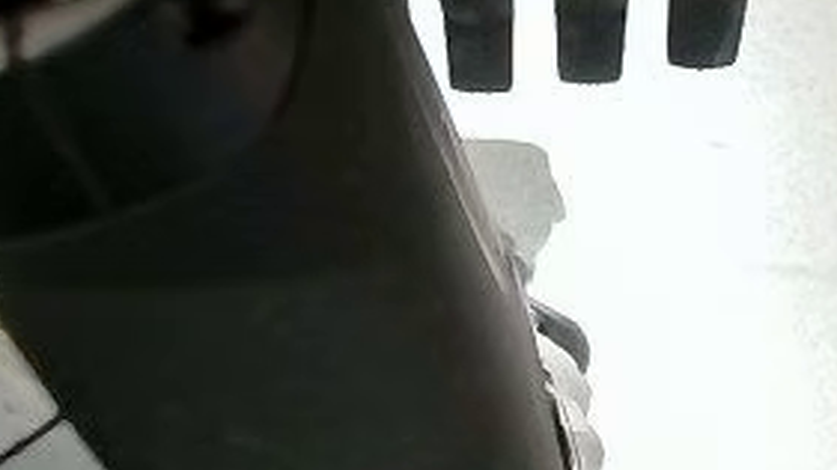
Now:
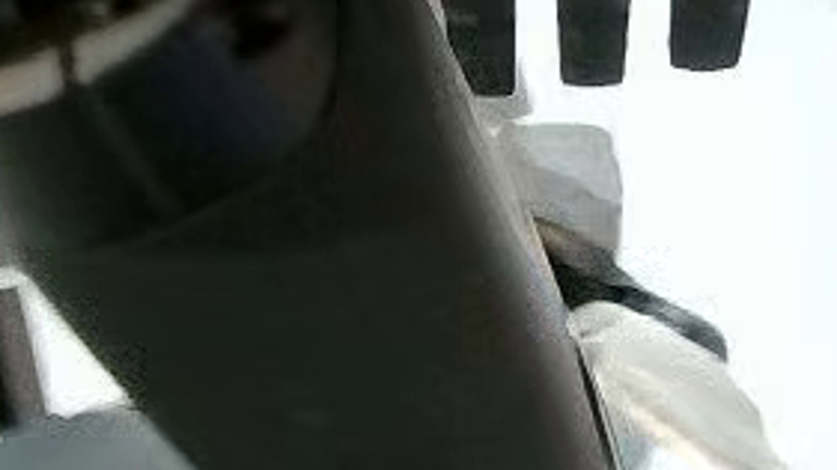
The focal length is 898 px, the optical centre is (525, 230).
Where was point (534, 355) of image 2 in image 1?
on the gripper
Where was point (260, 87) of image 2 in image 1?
on the gripper
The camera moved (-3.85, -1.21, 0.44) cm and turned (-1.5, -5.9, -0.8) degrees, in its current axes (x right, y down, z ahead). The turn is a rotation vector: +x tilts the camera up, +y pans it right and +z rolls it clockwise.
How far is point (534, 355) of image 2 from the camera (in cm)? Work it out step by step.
Same point in image 1: it moves with the camera, so can't triangulate
Depth by eye: about 8.7 cm
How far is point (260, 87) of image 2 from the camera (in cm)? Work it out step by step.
Same point in image 1: it moves with the camera, so can't triangulate
Depth by eye: about 5.3 cm
